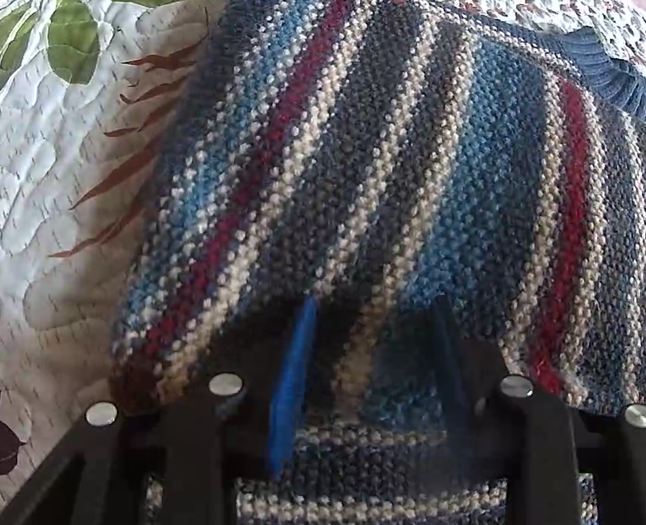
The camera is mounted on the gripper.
Judging by depth only, is the ribbed navy collar nearer to the viewer than pixel (496,322)?
no
How far away from the viewer does pixel (338,489) sit, in meters? Use a full sentence.
In camera coordinates, pixel (338,489) has a depth of 0.107 m.
